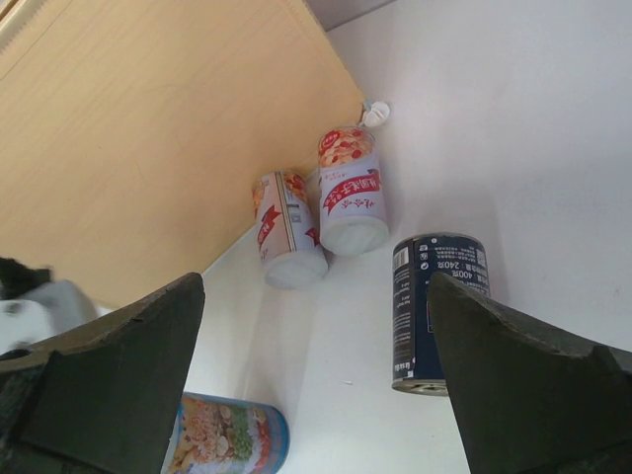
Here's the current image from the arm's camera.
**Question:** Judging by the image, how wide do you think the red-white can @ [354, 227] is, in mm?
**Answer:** about 58 mm

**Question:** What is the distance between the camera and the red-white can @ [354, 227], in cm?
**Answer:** about 35.6 cm

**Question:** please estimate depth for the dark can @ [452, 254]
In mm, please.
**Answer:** about 278 mm

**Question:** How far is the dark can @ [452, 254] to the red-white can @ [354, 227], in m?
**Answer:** about 0.103 m

